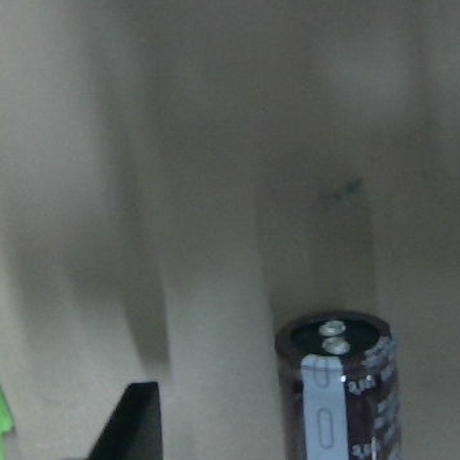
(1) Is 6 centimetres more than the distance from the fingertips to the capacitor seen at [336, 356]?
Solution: yes
